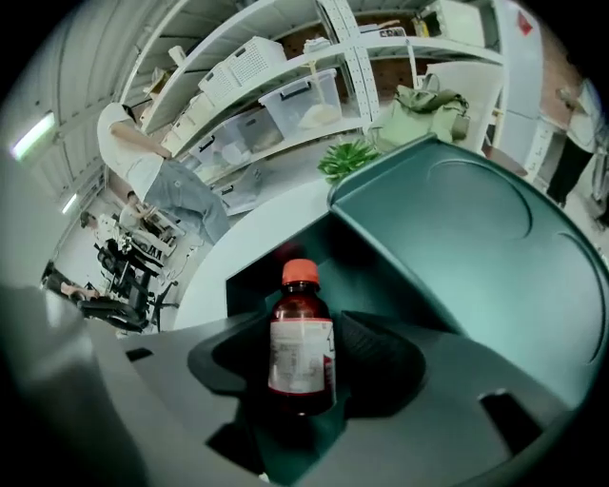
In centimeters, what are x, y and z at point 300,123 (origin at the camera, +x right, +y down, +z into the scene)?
(-2.1, -69.2, 70.4)

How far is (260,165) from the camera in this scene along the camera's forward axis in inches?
55.68

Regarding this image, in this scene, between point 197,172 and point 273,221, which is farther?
point 197,172

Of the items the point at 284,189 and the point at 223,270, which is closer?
the point at 223,270

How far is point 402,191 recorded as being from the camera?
8.2cm

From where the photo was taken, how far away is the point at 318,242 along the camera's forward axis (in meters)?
0.125

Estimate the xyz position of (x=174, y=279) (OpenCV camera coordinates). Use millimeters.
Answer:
(-1824, 539, 1588)

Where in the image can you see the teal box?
(458,238)

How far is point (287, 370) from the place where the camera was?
6.6 centimetres

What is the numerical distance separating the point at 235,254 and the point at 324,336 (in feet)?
0.660

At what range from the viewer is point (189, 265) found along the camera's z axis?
1592 mm

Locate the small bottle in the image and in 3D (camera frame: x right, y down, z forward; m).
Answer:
(301,360), at (-0.002, 0.069, 0.069)

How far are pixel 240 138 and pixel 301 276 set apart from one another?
1.072 m

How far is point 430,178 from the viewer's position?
0.255ft

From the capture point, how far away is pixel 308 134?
75.5cm

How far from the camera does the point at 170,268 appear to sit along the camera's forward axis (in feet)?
5.902

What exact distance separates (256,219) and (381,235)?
240 millimetres

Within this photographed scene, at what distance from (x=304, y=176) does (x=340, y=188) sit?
1332 millimetres

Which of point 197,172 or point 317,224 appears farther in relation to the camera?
point 197,172
